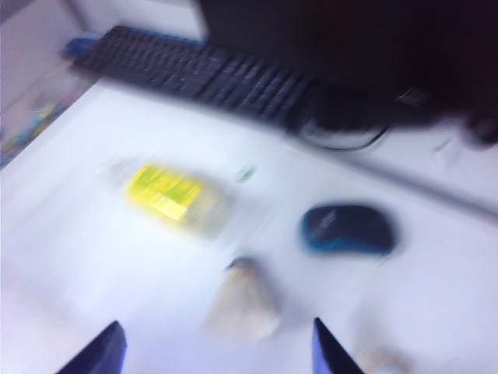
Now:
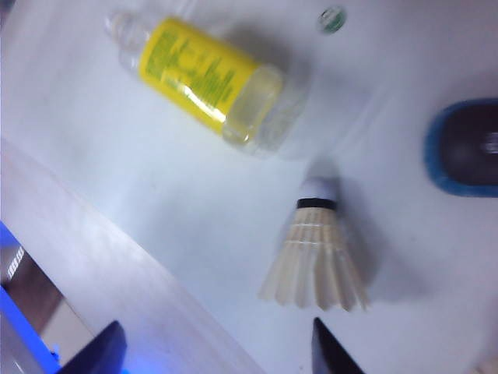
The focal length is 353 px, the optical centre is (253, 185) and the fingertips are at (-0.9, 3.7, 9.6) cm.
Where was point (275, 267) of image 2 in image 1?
[216, 303]
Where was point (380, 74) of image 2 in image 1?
[274, 197]
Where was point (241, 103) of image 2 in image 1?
[195, 202]
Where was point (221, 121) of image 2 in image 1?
[182, 212]
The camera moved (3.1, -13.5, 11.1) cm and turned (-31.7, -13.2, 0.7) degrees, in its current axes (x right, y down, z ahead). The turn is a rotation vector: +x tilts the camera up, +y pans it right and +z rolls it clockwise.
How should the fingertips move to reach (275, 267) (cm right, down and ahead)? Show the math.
Same point in image 1: (216, 303)
Lens distortion: small
With the camera's turn undone = (216, 303) rotated by (31.7, 13.2, -0.7) degrees = (300, 101)
Parallax in y = 101 − 267 = -166 px
Pixels from centre = 101 − 185 = -84 px
Depth = (focal length × move down − pixels from centre × move ahead) ÷ parallax = (353 × (-13.5) − (-84) × 11.1) ÷ (-166) = (-4765.5 − (-932.4)) ÷ (-166) = -3833.1 ÷ (-166) = 23.1 cm
Right of the camera = (x − centre x) × depth ÷ focal length = (275 − 253) × 23.1 ÷ 353 = 1.4 cm
Down from the camera = (y − centre y) × depth ÷ focal length = (267 − 185) × 23.1 ÷ 353 = 5.4 cm
Offset = (right, down, depth) − fingertips = (1.4, 5.4, 23.1) − (-0.9, 3.7, 9.6) = (2.3, 1.7, 13.5) cm
Is that point where the fingertips would close? no
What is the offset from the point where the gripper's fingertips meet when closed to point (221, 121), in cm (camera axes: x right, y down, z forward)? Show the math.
Same point in image 1: (182, 212)
Lens distortion: small
With the camera's turn undone = (182, 212) rotated by (31.7, 13.2, -0.7) degrees = (262, 4)
Parallax in y = 4 − 121 = -117 px
Pixels from centre = 4 − 185 = -181 px
Depth = (focal length × move down − pixels from centre × move ahead) ÷ parallax = (353 × (-13.5) − (-181) × 11.1) ÷ (-117) = (-4765.5 − (-2009.1)) ÷ (-117) = -2756.4 ÷ (-117) = 23.6 cm
Right of the camera = (x − centre x) × depth ÷ focal length = (221 − 253) × 23.6 ÷ 353 = -2.1 cm
Down from the camera = (y − centre y) × depth ÷ focal length = (121 − 185) × 23.6 ÷ 353 = -4.3 cm
Offset = (right, down, depth) − fingertips = (-2.1, -4.3, 23.6) − (-0.9, 3.7, 9.6) = (-1.2, -8.0, 14.0) cm
Is that point where the fingertips would close? no
